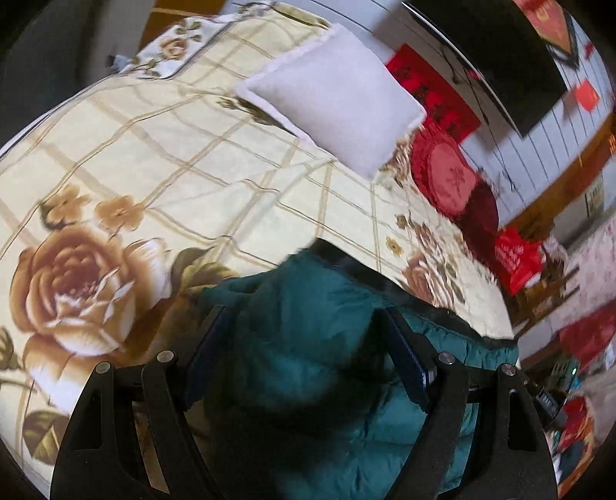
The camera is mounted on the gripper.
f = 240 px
* **point-to-point distance the spot at pixel (310, 229)–the spot at pixel (289, 105) (centimeters):** 30.5
* **the spot at pixel (333, 327) camera range (centimeters):** 11.1
* **camera proximity the spot at pixel (189, 182) vs the spot at pixel (310, 229):** spot at pixel (189, 182)
* **depth order the spot at pixel (264, 161) vs the spot at pixel (393, 351) - farther:** spot at pixel (264, 161)
* **the spot at pixel (289, 105) distance from lens (centimeters):** 42.9
* **Euclidean distance the spot at pixel (140, 159) to the spot at pixel (393, 351) (centimeters):** 30.5
* **distance between the spot at pixel (264, 161) and the spot at pixel (189, 182) (centimeters):** 13.3
